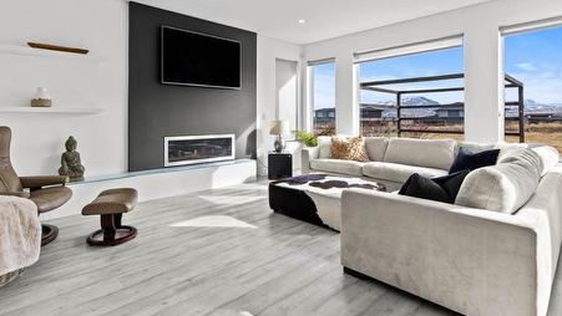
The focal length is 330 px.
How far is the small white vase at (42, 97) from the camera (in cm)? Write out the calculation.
Edge pixels: (30, 100), (51, 100)
Actual span ≈ 23.7 cm
Span in pixels = 51 - 30 = 21 px
Distance = focal length * actual span / span in pixels = 330 * 23.7 / 21 = 372.4 cm
